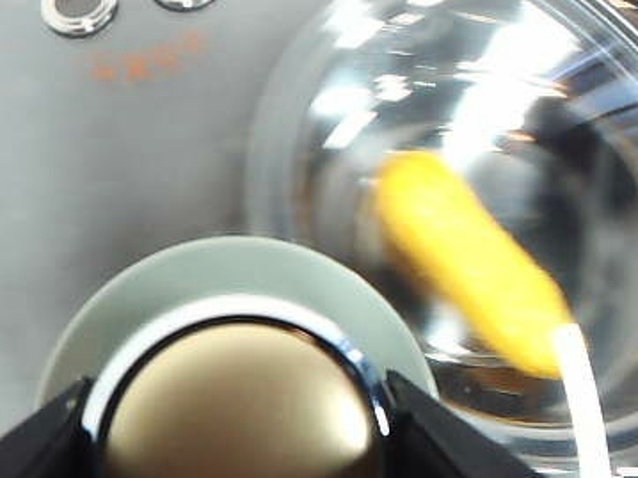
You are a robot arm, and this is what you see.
gripper opening for the yellow corn seen at (436, 224) - 43 millimeters
the yellow corn seen at (436, 224) max extent - 120 millimeters
camera range to the yellow corn seen at (436, 224) - 381 millimeters
